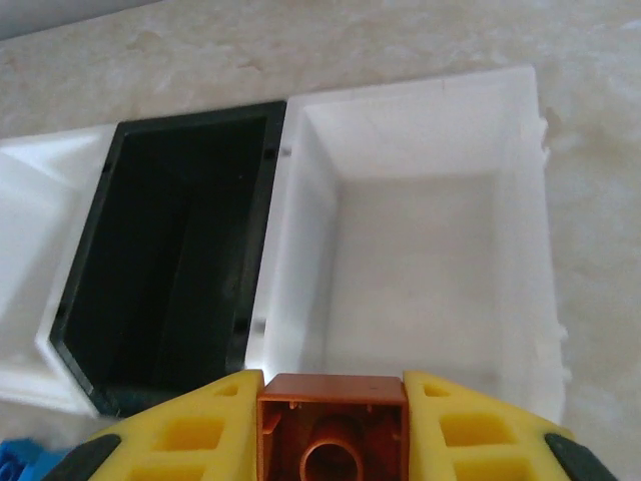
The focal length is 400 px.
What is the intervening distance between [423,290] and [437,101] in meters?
0.105

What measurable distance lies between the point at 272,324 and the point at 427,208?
0.422 feet

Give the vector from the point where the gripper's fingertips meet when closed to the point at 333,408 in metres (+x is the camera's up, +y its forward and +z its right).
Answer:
(-0.004, 0.001, 0.002)

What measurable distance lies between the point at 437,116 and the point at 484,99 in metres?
0.023

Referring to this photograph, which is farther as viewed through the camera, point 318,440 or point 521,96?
point 521,96

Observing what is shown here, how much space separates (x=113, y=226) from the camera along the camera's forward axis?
23.8 centimetres

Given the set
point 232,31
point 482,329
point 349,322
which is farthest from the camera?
point 232,31

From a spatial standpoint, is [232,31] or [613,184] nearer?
[613,184]

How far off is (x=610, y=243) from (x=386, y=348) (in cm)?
13.5

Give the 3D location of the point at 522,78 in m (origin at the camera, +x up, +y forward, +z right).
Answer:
(0.074, 0.174, 0.090)

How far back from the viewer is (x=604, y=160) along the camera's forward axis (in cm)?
22.6

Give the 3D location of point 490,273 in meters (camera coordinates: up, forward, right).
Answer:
(-0.016, 0.223, 0.096)

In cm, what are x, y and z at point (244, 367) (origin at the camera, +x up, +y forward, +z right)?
(-5.3, 16.9, -3.3)

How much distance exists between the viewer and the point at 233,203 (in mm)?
296

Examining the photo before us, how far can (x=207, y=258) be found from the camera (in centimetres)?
28.7

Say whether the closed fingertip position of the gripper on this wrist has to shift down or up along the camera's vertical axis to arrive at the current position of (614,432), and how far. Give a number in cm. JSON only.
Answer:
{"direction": "down", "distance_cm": 5.3}

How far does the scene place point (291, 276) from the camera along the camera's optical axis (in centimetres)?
19.3

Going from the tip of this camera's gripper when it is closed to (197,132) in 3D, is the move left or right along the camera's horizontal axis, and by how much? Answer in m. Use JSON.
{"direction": "left", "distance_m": 0.075}

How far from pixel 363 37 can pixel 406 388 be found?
1.009 feet

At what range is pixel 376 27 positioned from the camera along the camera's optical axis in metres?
0.316

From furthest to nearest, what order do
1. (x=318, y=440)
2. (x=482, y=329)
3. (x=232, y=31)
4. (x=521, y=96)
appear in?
(x=232, y=31), (x=482, y=329), (x=521, y=96), (x=318, y=440)

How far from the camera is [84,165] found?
29.3 cm

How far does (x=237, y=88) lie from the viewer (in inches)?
13.49

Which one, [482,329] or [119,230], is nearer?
[482,329]

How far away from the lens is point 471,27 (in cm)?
28.7

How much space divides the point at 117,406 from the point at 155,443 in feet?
0.644

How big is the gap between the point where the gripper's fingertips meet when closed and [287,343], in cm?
9.6
